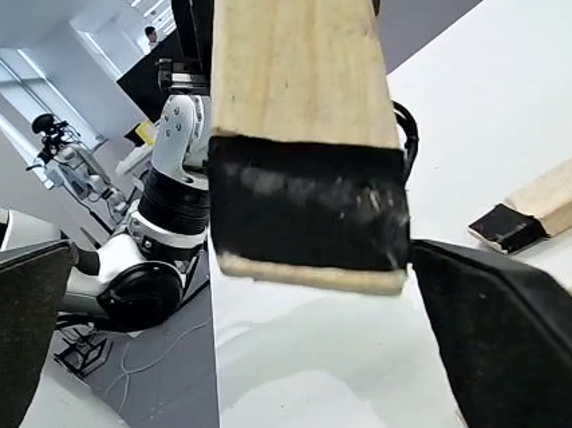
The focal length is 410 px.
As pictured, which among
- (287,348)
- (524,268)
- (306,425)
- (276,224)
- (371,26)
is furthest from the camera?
(287,348)

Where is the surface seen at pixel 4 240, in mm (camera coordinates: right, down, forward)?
(-225, 21, 306)

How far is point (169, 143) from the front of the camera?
0.325 m

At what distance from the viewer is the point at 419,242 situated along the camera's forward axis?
104mm

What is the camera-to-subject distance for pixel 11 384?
68mm

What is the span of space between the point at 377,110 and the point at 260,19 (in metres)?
0.040

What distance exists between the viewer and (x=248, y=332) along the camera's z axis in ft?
1.309

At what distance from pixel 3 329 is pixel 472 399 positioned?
0.282ft

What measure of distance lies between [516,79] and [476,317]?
44.7 centimetres

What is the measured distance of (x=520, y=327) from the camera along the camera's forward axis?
6.5cm

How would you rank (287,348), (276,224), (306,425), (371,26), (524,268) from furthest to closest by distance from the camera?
(287,348) > (306,425) > (371,26) > (276,224) > (524,268)

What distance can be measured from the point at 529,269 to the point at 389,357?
0.226 metres

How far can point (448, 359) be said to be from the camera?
0.088 m

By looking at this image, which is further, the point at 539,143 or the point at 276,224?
the point at 539,143

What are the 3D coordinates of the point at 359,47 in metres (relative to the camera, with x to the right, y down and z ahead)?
(0.020, -0.045, 0.115)

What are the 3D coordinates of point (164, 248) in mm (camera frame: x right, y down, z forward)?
(-113, 32, 366)

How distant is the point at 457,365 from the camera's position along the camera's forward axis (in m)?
0.084

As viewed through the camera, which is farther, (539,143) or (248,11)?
(539,143)

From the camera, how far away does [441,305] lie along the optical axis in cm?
8.8

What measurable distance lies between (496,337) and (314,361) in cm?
26.4

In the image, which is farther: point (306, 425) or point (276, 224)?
point (306, 425)

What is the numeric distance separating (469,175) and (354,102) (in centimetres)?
30.4

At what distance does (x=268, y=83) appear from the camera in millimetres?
103
